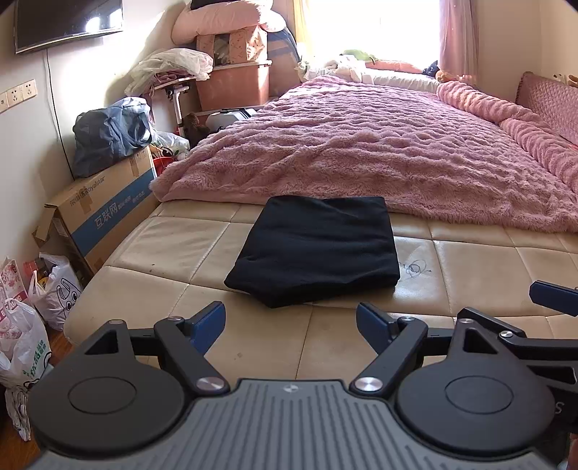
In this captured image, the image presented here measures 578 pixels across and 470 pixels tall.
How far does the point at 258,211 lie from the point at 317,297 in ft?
0.84

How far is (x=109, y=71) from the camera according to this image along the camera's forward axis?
1026 mm

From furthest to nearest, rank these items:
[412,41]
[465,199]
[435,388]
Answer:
[412,41]
[465,199]
[435,388]

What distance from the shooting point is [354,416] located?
0.05 m

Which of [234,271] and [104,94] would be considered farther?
[104,94]

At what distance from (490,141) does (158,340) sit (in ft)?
4.04

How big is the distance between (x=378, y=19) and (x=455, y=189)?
260.4cm

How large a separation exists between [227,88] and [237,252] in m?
1.80

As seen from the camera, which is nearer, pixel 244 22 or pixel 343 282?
pixel 343 282

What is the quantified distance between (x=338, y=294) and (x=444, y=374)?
28.8cm

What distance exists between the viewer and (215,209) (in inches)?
21.69

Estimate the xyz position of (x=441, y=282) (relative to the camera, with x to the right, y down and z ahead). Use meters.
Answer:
(0.233, 0.064, 0.356)

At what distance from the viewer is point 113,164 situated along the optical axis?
101.6cm

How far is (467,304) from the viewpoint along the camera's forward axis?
317mm

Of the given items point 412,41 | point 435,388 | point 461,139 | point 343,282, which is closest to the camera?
point 435,388

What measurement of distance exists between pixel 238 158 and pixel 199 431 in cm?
62.6

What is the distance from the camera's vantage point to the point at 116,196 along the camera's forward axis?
42.25 inches

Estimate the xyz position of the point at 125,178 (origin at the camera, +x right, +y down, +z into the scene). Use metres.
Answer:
(-0.798, -0.309, 1.115)

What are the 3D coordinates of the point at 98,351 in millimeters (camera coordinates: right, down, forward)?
(-68, 39, 71)

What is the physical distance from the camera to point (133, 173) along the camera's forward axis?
3.825 feet

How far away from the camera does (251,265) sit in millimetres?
374

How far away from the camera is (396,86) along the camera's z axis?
1.85m

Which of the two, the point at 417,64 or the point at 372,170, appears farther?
the point at 417,64
